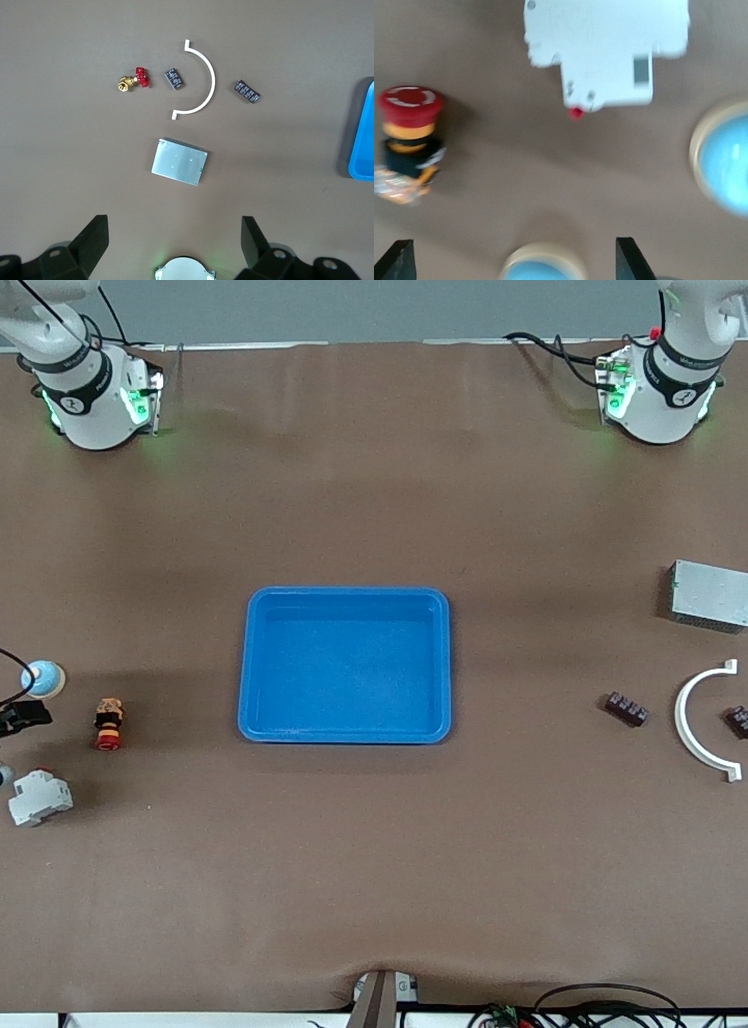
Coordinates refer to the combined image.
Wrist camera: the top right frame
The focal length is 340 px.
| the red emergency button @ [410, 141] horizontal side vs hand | left |
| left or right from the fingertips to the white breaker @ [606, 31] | right |
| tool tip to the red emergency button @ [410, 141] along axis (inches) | 2.4 |
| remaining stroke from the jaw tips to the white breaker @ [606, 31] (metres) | 0.011 |
